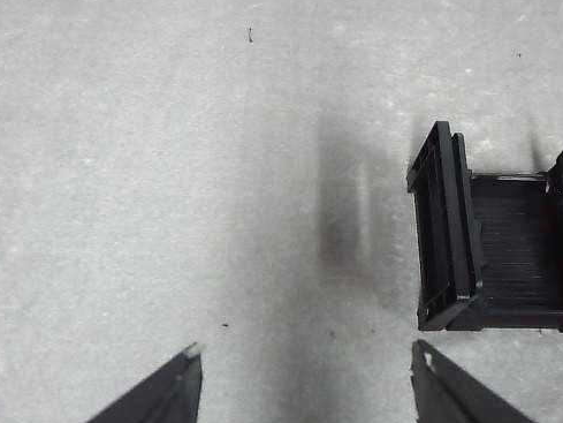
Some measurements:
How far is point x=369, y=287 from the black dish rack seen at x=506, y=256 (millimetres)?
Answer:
105 mm
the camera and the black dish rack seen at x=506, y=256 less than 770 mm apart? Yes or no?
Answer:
yes
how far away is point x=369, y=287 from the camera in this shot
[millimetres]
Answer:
370 mm
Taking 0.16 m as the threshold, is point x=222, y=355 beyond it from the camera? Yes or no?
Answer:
yes
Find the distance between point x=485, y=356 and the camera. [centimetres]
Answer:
34.9 cm
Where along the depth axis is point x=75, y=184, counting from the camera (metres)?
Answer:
0.403 m
